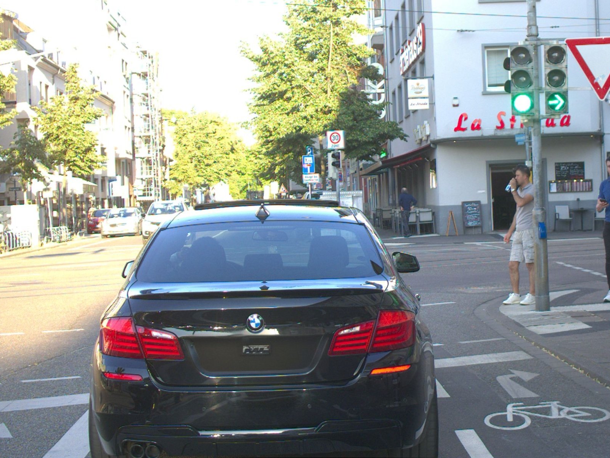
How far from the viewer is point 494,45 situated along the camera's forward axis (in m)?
44.1

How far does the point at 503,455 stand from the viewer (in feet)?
24.9

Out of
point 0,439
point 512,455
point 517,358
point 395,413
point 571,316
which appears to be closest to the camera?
point 395,413

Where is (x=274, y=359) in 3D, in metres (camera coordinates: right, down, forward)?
(-0.15, 0.62, 6.24)

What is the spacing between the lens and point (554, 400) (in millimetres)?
9251

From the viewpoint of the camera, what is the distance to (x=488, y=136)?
139 ft

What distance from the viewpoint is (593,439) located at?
7855 millimetres

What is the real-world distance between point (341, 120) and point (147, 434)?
41.6 m

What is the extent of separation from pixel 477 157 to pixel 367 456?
127ft

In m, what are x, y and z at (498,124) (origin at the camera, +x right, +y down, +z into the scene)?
(6.54, -3.51, 44.22)

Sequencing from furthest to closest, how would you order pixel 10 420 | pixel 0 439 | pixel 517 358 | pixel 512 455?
pixel 517 358
pixel 10 420
pixel 0 439
pixel 512 455

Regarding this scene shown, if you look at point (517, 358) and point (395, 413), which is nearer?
point (395, 413)

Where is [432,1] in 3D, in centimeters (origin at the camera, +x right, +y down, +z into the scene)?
(474, -841, 4858)

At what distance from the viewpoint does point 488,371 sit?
10.8 metres

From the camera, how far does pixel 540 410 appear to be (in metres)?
8.78

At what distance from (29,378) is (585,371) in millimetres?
4698

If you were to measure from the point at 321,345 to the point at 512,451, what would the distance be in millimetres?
1993

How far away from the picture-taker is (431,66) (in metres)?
48.9

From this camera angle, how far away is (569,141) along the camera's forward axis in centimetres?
4421

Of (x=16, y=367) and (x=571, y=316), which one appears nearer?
(x=16, y=367)

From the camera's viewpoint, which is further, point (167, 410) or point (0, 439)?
point (0, 439)

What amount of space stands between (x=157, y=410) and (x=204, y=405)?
221 millimetres

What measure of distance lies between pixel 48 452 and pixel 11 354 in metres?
5.32
